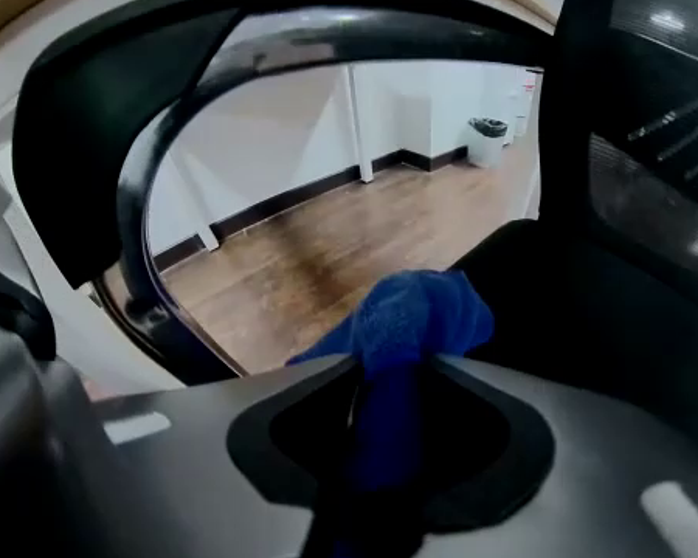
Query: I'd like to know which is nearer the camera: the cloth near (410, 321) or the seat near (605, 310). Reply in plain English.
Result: In the comparison between the cloth near (410, 321) and the seat near (605, 310), the closer to the camera is the cloth.
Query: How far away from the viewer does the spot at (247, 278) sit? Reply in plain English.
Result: The distance between the lens and the spot at (247, 278) is 95.2 centimeters.
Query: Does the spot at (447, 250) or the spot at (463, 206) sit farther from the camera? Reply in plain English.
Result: Between the spot at (447, 250) and the spot at (463, 206), the object deeper in the scene is the spot at (463, 206).
